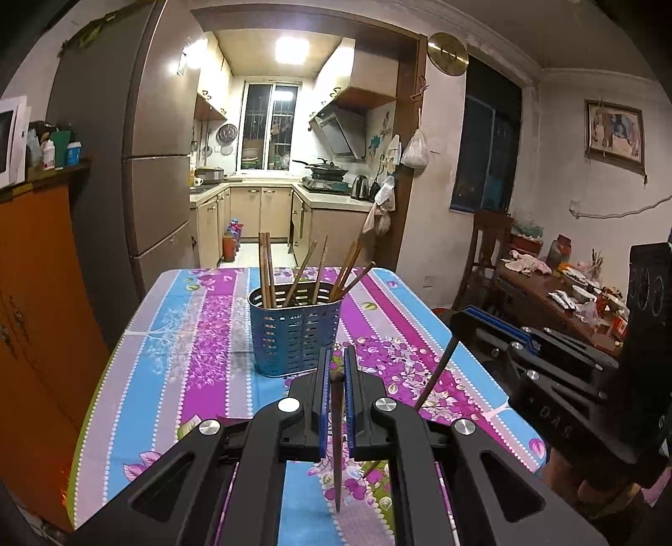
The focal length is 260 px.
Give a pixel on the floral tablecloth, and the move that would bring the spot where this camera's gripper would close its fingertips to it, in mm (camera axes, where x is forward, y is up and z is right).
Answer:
[189, 336], offset (340, -70, -302)

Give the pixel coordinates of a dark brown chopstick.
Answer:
(337, 437)

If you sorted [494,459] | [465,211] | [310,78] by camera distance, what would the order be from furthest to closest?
[310,78] → [465,211] → [494,459]

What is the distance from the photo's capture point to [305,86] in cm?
278.3

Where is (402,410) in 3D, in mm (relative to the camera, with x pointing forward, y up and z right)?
(72, -39, 21)

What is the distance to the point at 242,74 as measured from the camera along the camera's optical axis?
2.411 m

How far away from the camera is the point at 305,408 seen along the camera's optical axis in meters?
0.077

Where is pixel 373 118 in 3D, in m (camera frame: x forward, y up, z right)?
(1.952, 1.505, 0.346)

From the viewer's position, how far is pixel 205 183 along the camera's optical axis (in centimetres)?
256.6

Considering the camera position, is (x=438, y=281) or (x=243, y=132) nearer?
(x=438, y=281)

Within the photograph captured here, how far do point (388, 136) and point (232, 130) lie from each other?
229.6 centimetres

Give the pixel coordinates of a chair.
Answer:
[483, 252]

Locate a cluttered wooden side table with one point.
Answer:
[563, 294]

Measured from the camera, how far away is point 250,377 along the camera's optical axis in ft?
1.343

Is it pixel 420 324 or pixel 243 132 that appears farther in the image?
pixel 243 132

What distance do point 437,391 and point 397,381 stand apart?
0.080 m

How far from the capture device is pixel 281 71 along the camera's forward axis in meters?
2.423

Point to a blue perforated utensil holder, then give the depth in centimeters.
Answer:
(294, 330), 38.7 centimeters

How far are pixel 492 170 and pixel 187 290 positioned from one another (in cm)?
227.6

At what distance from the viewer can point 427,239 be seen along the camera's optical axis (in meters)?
1.746

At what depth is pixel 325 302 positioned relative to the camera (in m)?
0.459

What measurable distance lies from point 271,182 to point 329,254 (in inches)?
64.31
